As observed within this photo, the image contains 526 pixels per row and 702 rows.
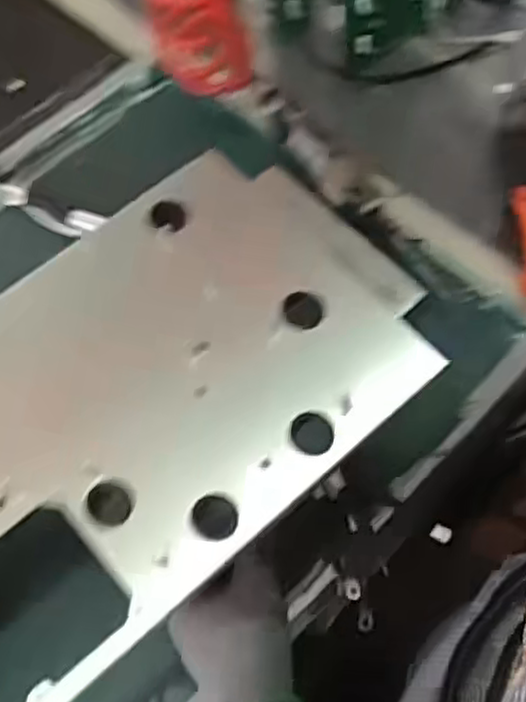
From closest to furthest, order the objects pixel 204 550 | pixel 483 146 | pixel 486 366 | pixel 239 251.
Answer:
1. pixel 204 550
2. pixel 239 251
3. pixel 486 366
4. pixel 483 146

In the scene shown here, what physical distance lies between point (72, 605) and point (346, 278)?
0.328m

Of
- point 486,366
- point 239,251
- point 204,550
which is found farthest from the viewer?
point 486,366

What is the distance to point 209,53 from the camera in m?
0.662

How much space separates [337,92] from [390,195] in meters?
0.151

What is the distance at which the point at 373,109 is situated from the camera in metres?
0.804

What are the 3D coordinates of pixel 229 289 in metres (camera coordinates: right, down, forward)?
(-0.023, -0.043, 0.512)

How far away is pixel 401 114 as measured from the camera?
81.8cm

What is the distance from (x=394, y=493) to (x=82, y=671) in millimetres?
266

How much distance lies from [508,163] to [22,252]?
1.617ft

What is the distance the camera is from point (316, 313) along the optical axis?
0.508m

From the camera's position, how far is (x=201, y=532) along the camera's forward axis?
434 mm

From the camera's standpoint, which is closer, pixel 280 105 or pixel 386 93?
pixel 280 105

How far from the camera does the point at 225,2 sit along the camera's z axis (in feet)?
2.086

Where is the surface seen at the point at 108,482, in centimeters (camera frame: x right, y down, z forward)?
(-9.4, 8.1, 44.8)

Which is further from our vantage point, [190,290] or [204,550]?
[190,290]

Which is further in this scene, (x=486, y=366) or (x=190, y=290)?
(x=486, y=366)

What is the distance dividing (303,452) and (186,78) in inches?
15.24

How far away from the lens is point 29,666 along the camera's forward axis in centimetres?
55.2

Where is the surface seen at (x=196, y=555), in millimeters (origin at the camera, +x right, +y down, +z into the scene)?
(-39, 120, 428)

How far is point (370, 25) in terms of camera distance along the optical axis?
0.752m

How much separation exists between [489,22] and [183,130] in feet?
1.254

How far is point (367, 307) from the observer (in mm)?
508
